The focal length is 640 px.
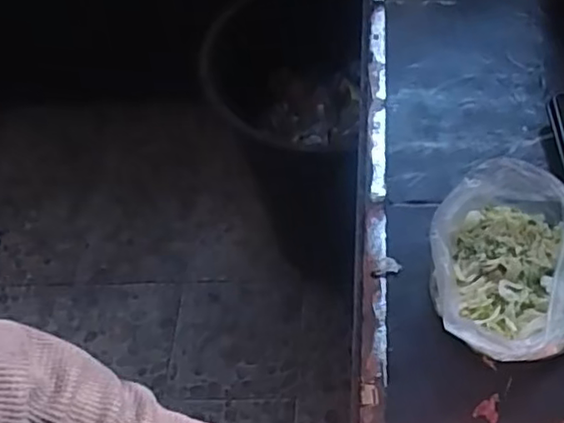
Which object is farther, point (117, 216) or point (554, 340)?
point (117, 216)

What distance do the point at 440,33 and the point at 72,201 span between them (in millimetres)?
1256

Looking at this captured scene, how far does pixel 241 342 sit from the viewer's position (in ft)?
4.900

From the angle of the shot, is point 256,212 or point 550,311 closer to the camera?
point 550,311

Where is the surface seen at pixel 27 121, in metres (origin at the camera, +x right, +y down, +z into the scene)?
(-0.715, -0.254, 1.993)

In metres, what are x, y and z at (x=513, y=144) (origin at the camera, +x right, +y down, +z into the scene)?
(0.243, -0.071, 0.651)

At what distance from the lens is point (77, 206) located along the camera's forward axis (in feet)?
5.800

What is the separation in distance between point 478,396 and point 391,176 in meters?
0.241

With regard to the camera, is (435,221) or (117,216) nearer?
(435,221)

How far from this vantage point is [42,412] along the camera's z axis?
15.30 inches

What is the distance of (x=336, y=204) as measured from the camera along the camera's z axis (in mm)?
1645

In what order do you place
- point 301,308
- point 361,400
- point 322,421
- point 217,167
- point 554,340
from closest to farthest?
point 554,340 < point 361,400 < point 322,421 < point 301,308 < point 217,167

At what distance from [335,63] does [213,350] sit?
71.5 centimetres

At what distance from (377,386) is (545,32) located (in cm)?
47.2

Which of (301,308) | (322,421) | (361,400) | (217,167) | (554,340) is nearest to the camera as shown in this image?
(554,340)

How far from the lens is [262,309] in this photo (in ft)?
5.051

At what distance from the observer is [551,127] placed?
66.0 centimetres

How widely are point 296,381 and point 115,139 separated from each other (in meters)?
0.846

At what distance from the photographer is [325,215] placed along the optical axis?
1.640m

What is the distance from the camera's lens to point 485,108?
2.237 ft

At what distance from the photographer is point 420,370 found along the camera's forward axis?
541mm

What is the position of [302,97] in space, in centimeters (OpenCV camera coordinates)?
(4.9, -24.5, 141.7)

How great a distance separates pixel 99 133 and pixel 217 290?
0.587m
